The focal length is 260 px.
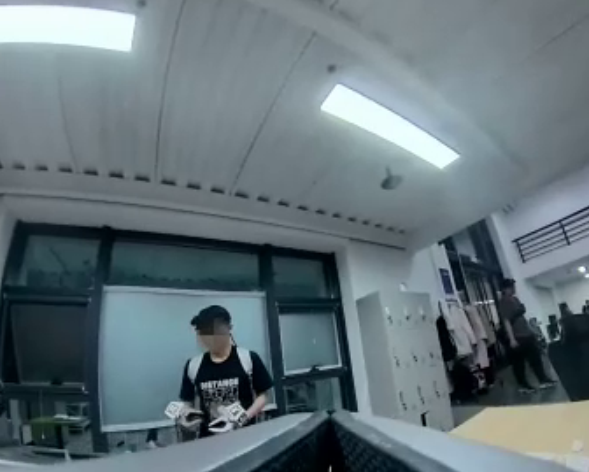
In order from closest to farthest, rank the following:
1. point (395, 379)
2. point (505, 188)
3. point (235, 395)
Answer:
point (235, 395), point (395, 379), point (505, 188)

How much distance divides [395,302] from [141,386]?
2.576 metres

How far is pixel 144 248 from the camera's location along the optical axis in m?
2.572

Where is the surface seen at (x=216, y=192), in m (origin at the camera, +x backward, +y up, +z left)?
(-2.661, 0.441, 0.772)

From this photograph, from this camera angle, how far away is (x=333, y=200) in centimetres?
294.8

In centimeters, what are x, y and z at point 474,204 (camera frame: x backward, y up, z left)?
(-287.9, 46.1, -219.6)

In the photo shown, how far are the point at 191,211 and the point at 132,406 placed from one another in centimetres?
180.0

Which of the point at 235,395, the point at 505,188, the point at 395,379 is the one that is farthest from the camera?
the point at 505,188

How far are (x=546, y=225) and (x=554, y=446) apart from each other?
19.607ft

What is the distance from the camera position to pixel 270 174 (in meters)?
2.513

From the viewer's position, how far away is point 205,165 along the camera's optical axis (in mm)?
2325

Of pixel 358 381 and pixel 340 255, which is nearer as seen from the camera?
pixel 358 381

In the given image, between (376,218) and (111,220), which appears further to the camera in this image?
(376,218)

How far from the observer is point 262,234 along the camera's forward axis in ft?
9.491

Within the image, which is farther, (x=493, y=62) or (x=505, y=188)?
(x=505, y=188)

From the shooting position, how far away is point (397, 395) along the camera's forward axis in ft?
6.921

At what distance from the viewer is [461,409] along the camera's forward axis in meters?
2.463

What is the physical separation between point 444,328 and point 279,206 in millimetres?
2698

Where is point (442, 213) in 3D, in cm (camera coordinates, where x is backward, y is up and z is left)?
(-325.7, 35.7, -196.3)

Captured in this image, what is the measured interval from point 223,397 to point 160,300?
1388 mm

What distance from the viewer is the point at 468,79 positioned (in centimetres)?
158.2

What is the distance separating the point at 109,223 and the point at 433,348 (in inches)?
143.10

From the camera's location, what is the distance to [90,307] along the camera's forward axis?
203.1cm
